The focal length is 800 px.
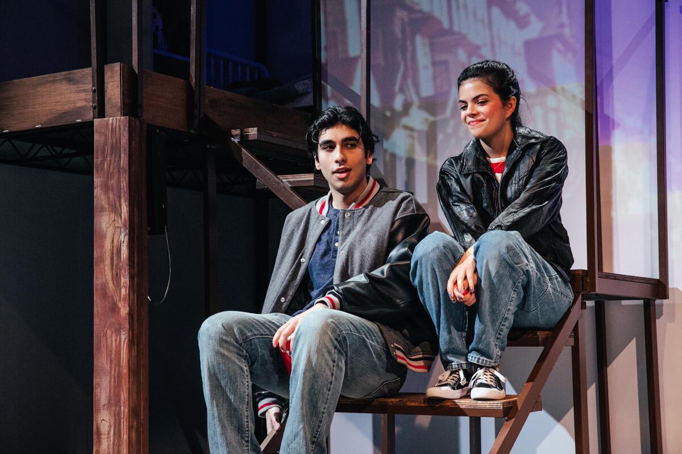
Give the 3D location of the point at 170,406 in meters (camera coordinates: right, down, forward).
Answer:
(-1.43, 1.50, 6.68)

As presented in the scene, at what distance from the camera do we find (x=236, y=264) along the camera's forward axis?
7164 mm

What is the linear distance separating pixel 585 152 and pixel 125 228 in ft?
6.79

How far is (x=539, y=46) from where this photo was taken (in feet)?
12.4

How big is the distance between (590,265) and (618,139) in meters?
1.02

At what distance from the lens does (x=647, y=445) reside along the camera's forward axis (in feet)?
12.0

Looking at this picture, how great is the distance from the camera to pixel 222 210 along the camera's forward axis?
7043 mm

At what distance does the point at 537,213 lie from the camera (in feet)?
8.21

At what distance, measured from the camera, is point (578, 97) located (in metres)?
3.67

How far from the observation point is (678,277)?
3623 mm

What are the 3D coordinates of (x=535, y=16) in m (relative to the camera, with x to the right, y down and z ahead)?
(0.92, -1.00, 3.79)

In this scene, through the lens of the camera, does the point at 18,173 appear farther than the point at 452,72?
Yes

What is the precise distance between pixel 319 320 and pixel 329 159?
71 cm

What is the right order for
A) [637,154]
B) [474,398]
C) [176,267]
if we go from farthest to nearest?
[176,267]
[637,154]
[474,398]

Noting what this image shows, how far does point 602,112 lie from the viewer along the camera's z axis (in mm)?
3631

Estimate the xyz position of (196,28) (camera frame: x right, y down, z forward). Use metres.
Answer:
(-0.73, -1.01, 4.07)

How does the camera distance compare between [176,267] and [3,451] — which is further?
[176,267]

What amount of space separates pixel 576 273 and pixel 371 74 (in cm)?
191

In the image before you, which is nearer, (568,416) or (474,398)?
(474,398)

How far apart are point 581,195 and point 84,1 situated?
463cm

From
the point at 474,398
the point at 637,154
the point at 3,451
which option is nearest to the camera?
the point at 474,398

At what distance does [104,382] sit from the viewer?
3594mm

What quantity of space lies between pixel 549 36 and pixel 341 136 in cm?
154
